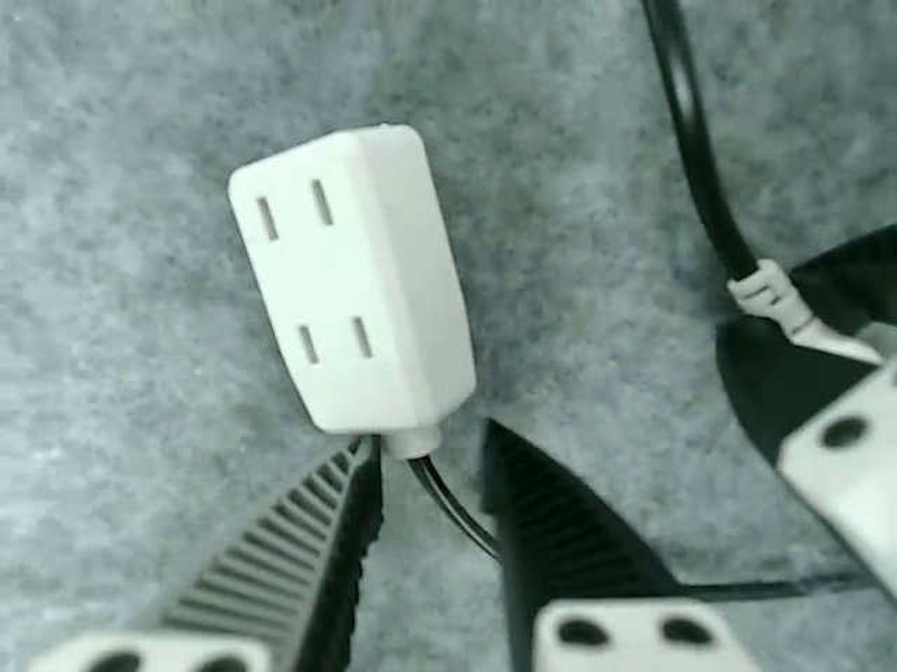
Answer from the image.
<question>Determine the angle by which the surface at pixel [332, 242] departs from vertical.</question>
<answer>58°.</answer>
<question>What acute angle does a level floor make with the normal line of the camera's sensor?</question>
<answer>77°.</answer>
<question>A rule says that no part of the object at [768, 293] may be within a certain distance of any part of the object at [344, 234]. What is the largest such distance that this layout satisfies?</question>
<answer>5 centimeters.</answer>
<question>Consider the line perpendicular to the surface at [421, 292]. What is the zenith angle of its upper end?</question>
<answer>42°.</answer>
